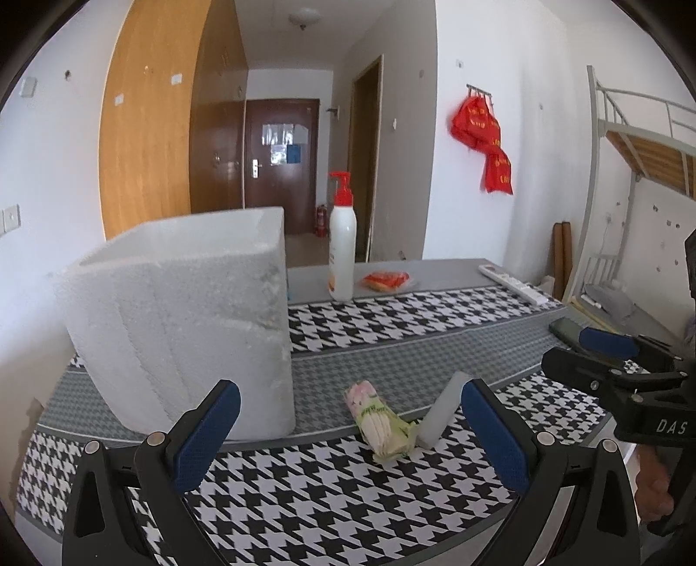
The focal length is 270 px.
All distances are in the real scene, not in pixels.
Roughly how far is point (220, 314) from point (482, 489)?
229mm

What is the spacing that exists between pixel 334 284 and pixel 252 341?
10.60 inches

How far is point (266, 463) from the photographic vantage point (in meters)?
0.180

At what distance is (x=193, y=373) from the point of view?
15.1 centimetres

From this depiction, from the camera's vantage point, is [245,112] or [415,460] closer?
[415,460]

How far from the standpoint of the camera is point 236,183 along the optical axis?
277.2 cm

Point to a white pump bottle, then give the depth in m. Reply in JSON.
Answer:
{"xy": [342, 244], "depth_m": 0.383}

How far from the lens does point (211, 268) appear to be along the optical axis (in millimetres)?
124

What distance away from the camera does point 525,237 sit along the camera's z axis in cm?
167.0

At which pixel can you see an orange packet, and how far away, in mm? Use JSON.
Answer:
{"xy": [387, 280], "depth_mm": 460}

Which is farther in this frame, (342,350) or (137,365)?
(342,350)

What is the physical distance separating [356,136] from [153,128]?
6.696 ft

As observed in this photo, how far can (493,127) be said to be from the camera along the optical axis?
1.098 meters

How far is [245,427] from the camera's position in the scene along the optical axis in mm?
184

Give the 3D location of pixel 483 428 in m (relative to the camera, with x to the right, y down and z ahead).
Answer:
(0.050, 0.047, 0.085)

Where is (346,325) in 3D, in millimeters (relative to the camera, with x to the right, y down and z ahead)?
(-5, 31, 366)

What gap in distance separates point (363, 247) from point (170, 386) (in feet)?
9.077

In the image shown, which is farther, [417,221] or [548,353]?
[417,221]

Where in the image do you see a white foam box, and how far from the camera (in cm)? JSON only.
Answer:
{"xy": [187, 322], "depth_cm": 13.4}

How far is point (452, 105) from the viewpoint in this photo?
3.623 ft

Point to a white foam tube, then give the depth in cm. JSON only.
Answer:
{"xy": [442, 409], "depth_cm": 22.6}
